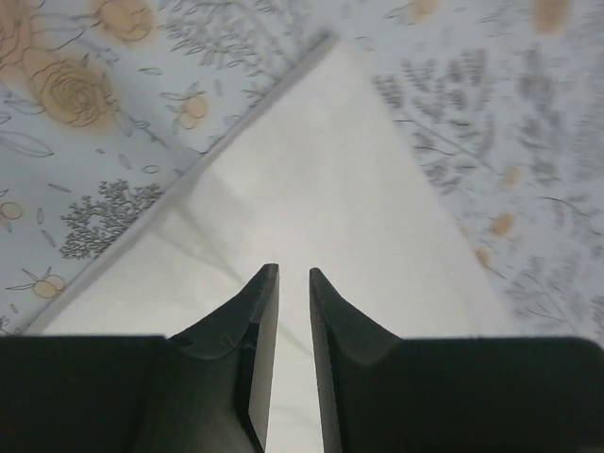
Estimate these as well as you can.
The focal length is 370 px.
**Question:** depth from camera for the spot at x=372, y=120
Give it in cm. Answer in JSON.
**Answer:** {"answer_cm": 20.9}

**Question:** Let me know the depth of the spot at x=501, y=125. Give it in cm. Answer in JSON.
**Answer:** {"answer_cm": 24.0}

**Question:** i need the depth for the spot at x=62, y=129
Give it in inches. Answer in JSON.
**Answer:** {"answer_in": 6.4}

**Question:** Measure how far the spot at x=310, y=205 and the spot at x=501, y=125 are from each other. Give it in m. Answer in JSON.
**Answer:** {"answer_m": 0.139}

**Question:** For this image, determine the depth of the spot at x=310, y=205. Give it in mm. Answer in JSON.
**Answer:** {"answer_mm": 218}

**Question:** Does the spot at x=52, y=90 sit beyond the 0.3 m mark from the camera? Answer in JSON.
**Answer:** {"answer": false}

